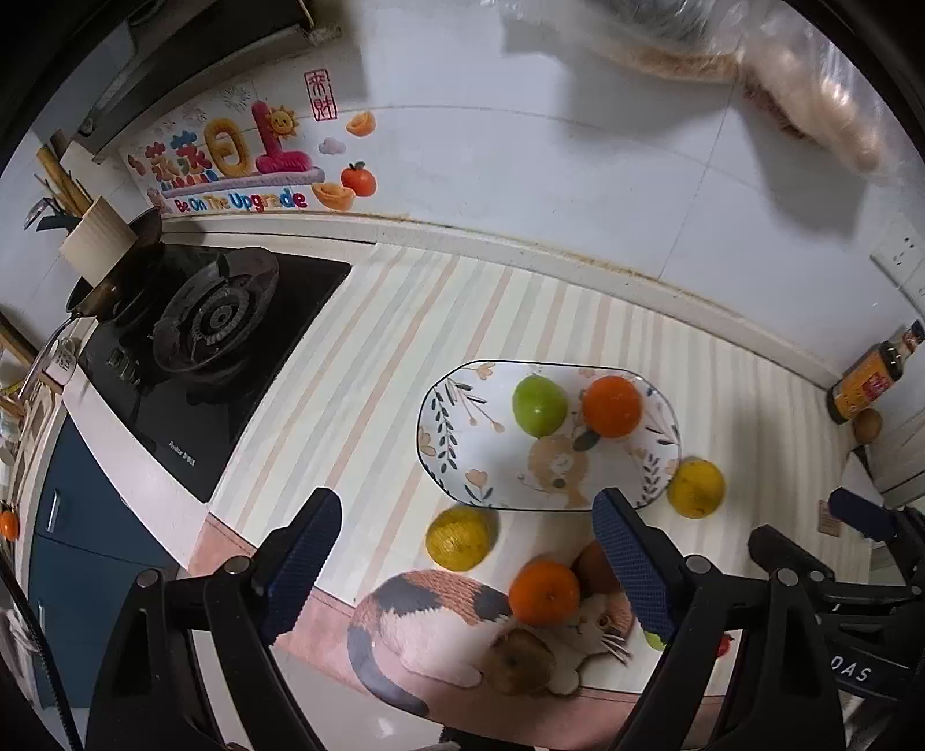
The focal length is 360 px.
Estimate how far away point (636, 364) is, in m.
0.411
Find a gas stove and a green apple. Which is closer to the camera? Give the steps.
Gas stove: pixel (214, 324), depth ≈ 45.0 cm
Green apple: pixel (539, 406), depth ≈ 33.1 cm
Comparison: 33.1 < 45.0
Closer: green apple
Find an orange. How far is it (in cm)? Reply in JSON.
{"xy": [611, 406], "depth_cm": 32.7}
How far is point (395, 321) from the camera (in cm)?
45.3
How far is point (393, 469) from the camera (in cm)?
36.1
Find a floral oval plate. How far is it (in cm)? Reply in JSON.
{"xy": [451, 463], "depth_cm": 35.1}
